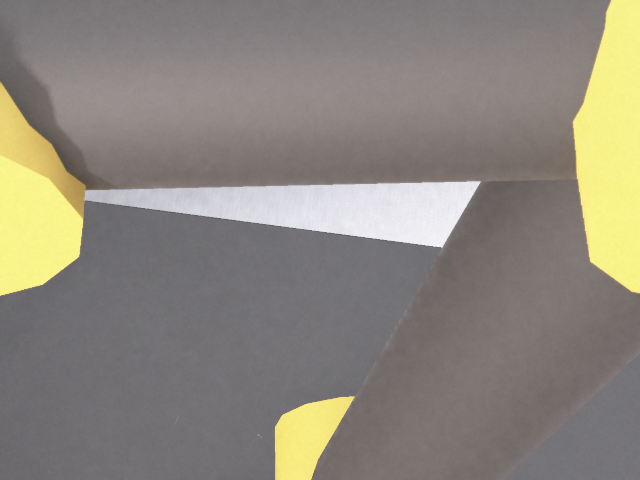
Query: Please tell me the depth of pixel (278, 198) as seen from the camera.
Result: Approximately 183.1 centimetres.
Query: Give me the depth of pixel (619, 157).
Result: It's 26.1 centimetres away.
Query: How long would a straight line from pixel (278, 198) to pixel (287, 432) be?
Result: ~112.9 centimetres
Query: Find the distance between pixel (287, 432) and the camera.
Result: It's about 71.7 centimetres away.
